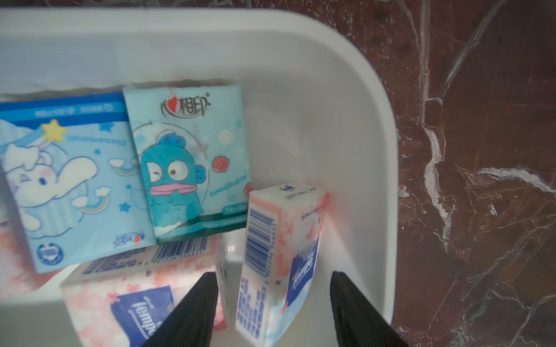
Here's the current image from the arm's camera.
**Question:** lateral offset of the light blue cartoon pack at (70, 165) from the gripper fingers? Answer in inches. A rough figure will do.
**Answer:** left 4 inches

